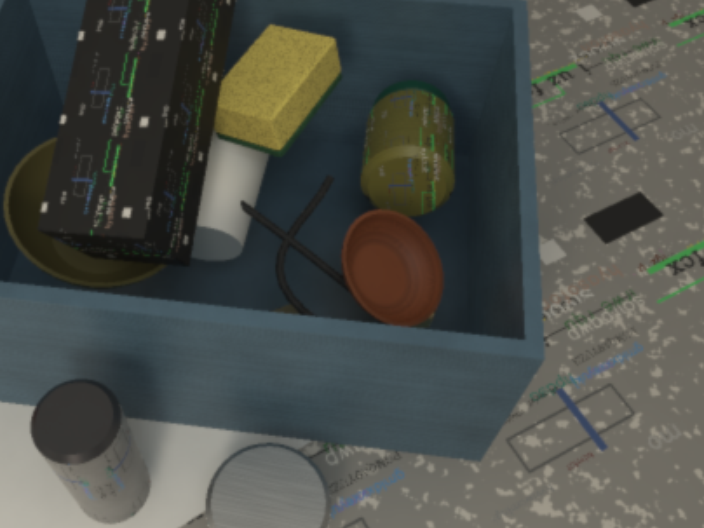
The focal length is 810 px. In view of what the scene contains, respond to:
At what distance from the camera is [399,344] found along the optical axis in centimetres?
45.9

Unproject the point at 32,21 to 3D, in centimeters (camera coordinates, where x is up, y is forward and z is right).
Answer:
(20.0, 64.5, -26.3)

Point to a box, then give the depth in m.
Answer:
[140, 103], 0.492 m

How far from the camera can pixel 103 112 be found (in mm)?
496

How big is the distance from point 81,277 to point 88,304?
0.329 ft

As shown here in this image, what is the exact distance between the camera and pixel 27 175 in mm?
551

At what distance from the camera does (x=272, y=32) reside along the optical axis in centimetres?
60.3

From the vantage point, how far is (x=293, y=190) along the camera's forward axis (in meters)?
0.721

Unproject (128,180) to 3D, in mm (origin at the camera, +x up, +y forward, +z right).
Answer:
(51, 481, -136)

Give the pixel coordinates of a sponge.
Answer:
(276,89)

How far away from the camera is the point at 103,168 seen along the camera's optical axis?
1.596ft

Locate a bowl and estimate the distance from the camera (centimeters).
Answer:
[392,269], 61.6 centimeters

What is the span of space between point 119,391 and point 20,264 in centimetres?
18.0

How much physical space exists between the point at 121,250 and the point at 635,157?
0.494m

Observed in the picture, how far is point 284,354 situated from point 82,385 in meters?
0.122

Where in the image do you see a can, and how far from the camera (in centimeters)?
[91,450], 44.6 centimeters

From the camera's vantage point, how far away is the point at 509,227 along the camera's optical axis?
21.29 inches

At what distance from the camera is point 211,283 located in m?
0.662
